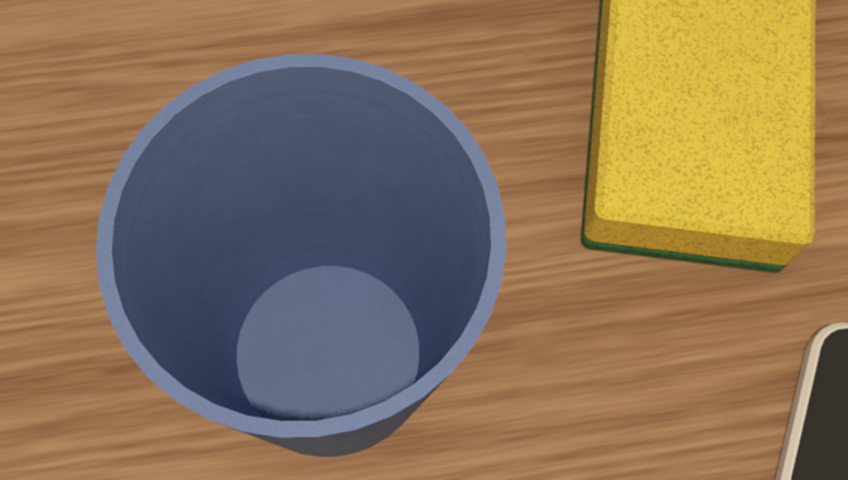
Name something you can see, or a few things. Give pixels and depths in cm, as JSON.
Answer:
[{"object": "cup", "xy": [302, 250], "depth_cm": 30.5}]

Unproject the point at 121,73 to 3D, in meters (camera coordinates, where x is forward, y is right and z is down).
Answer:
(0.339, -0.092, -0.051)

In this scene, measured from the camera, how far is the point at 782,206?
0.30m

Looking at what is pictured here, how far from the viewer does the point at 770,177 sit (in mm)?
303

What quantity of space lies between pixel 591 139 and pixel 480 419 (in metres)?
0.09

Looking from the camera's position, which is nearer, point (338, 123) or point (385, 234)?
point (338, 123)

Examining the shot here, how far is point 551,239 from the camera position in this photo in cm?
32.4

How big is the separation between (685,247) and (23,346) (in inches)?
7.33

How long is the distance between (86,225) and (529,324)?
131 mm

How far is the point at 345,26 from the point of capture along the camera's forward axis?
1.138ft

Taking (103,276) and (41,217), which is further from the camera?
(41,217)

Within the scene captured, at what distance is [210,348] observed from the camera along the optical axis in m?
0.28

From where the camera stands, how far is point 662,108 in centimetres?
30.9

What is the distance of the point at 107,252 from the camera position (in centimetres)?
21.7

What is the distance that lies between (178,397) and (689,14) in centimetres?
19.1

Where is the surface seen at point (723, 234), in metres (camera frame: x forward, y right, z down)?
(0.299, 0.080, -0.001)

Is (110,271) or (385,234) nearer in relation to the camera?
(110,271)

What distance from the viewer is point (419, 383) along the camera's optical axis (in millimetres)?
210
